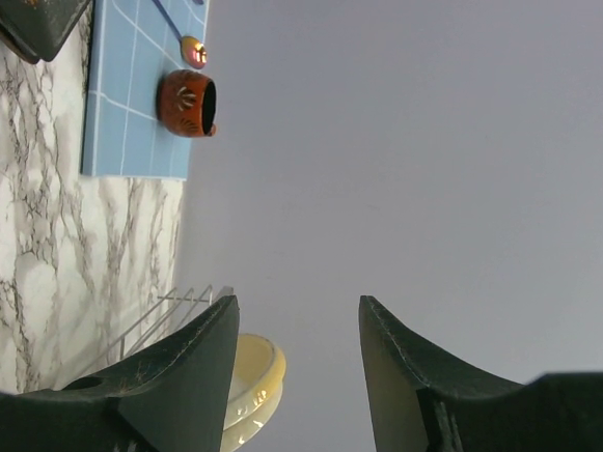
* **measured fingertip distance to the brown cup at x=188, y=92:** 42 centimeters
